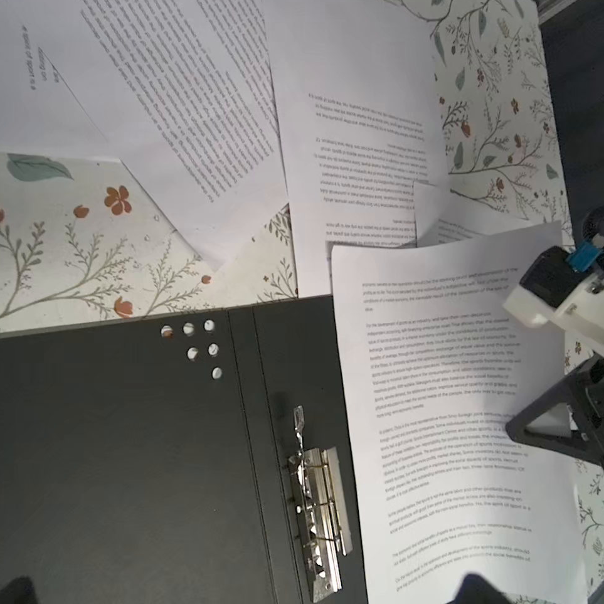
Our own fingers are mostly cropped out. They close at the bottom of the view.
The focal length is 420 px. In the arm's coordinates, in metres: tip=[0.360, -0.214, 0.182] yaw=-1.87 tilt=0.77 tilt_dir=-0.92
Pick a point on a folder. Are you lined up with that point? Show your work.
Folder: at (0, 470)
Where the gripper would land if lowered straight down: (96, 495)
Offset right in the picture ≈ -0.047 m
Offset up in the picture ≈ 0.016 m
Picture right, in the arm's axes = (cos(yaw), sin(yaw)) = (cos(-1.87), sin(-1.87)) = (-0.295, -0.956)
Picture up, in the arm's axes = (-sin(yaw), cos(yaw)) = (0.956, -0.295)
Move = offset right × picture right + offset up × picture up = -0.047 × (-0.295, -0.956) + 0.016 × (0.956, -0.295) = (0.029, 0.040) m
New position = tip + move = (0.360, -0.214) + (0.029, 0.040) = (0.389, -0.174) m
Length of the move = √(0.029² + 0.040²) = 0.049 m
Lined up (within 0.02 m)? 0.049 ≥ 0.02, so no
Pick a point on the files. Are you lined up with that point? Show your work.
Files: at (444, 438)
Where the gripper would land if lowered straight down: (96, 495)
Offset right in the picture ≈ 0.311 m
Offset up in the picture ≈ 0.023 m
Picture right, in the arm's axes = (cos(yaw), sin(yaw)) = (cos(-1.87), sin(-1.87)) = (-0.295, -0.956)
Picture up, in the arm's axes = (-sin(yaw), cos(yaw)) = (0.956, -0.295)
Move = offset right × picture right + offset up × picture up = 0.311 × (-0.295, -0.956) + 0.023 × (0.956, -0.295) = (-0.070, -0.304) m
New position = tip + move = (0.360, -0.214) + (-0.070, -0.304) = (0.290, -0.518) m
Length of the move = √((-0.070)² + (-0.304)²) = 0.312 m
Lined up (within 0.02 m)? 0.312 ≥ 0.02, so no
